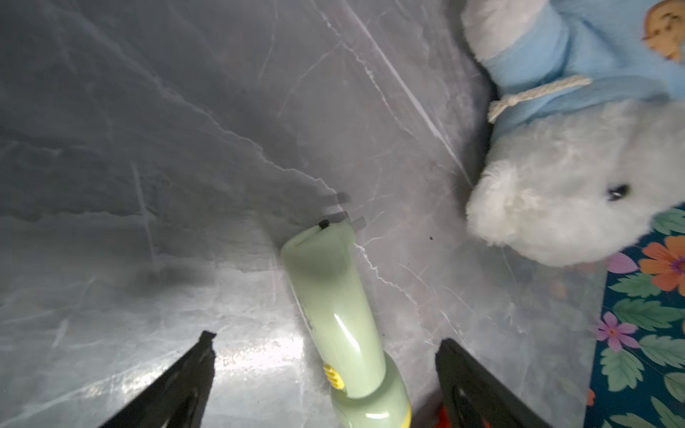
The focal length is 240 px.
Question: In the direction the fingers point, how far is the white plush bear ahead of the jaws, in cm? Leave out the unit.
Answer: 7.7

Question: Should the TCP slide left or right to align with the white plush bear?
Answer: right

